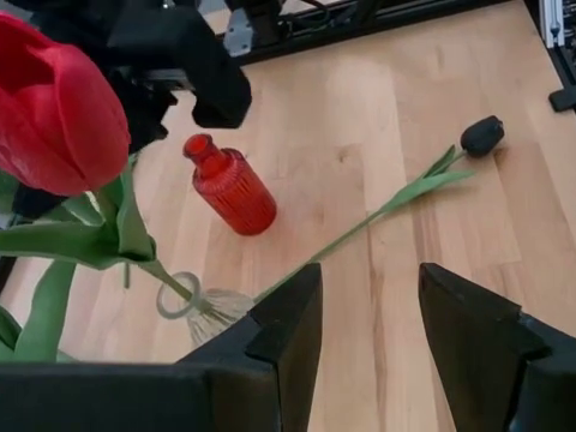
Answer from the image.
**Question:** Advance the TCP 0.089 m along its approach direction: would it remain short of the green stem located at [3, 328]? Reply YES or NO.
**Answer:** NO

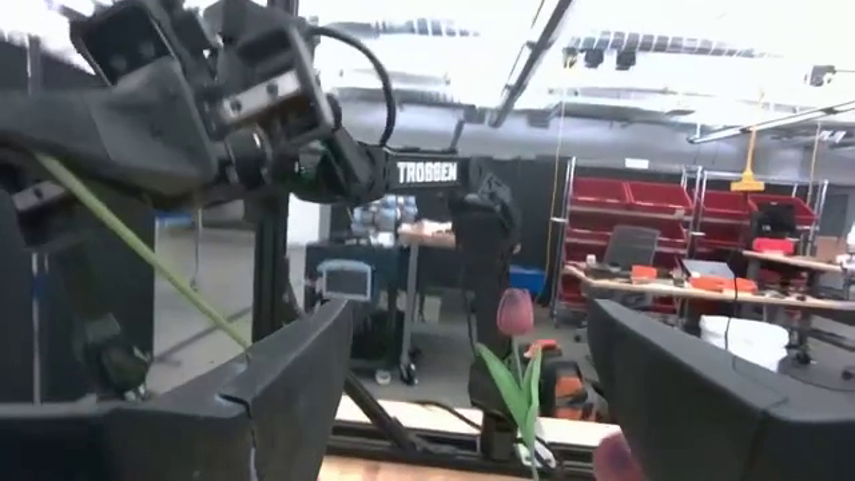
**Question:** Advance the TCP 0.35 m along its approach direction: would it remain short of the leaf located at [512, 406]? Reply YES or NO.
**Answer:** NO

